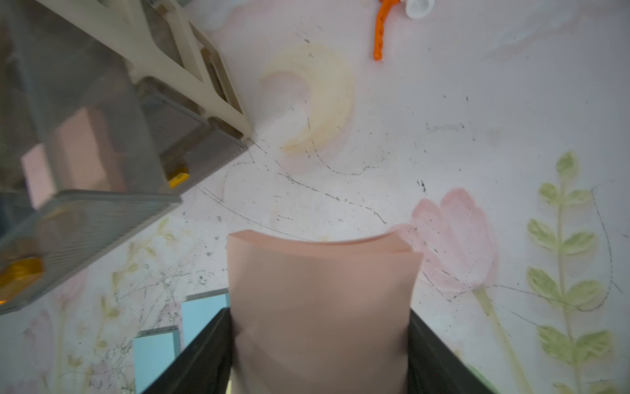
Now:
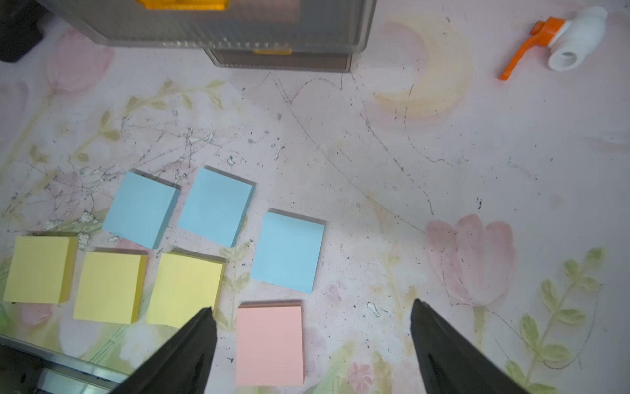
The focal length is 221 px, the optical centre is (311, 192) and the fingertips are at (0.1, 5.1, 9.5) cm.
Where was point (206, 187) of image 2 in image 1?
[192, 317]
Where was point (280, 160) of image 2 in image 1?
[237, 255]
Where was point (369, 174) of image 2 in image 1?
[313, 221]
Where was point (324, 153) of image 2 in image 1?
[268, 226]
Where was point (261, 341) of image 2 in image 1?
out of view
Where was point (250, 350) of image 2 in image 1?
out of view
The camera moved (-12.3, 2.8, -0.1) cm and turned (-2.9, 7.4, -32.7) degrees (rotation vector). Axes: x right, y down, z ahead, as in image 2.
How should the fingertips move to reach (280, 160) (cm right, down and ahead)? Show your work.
In image 1: (237, 255)
Lens distortion: small
Corrected for the turn = (237, 255) rotated by (2.9, -7.4, 32.7) degrees = (185, 187)
Disparity in x = 185 - 280 = -95 px
Pixels from centre = 185 - 311 = -126 px
Depth = (focal length * move right - pixels from centre * move ahead) / disparity = (221 * (-12.3) - (-126) * (-0.1)) / (-95) = (-2718.3 - 12.6) / (-95) = -2730.9 / (-95) = 28.7 cm
Right of the camera ≈ -4.1 cm
Down from the camera ≈ -4.0 cm
Offset = (right, down, depth) - fingertips = (-4.1, -4.0, 28.7) - (0.1, 5.1, 9.5) = (-4.2, -9.1, 19.2) cm
Between the fingers? no
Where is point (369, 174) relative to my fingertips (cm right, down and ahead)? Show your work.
In image 1: (313, 221)
Lens distortion: small
Corrected for the turn = (313, 221) rotated by (2.9, -7.4, 32.7) degrees = (273, 199)
Disparity in x = 273 - 369 = -96 px
Pixels from centre = 273 - 311 = -38 px
Depth = (focal length * move right - pixels from centre * move ahead) / disparity = (221 * (-12.3) - (-38) * (-0.1)) / (-96) = (-2718.3 - 3.8) / (-96) = -2722.1 / (-96) = 28.4 cm
Right of the camera = (x - centre x) * depth / focal length = (369 - 311) * 28.4 / 221 = 7.5 cm
Down from the camera = (y - centre y) * depth / focal length = (174 - 192) * 28.4 / 221 = -2.3 cm
Offset = (right, down, depth) - fingertips = (7.5, -2.3, 28.4) - (0.1, 5.1, 9.5) = (7.4, -7.4, 18.9) cm
Between the fingers? no
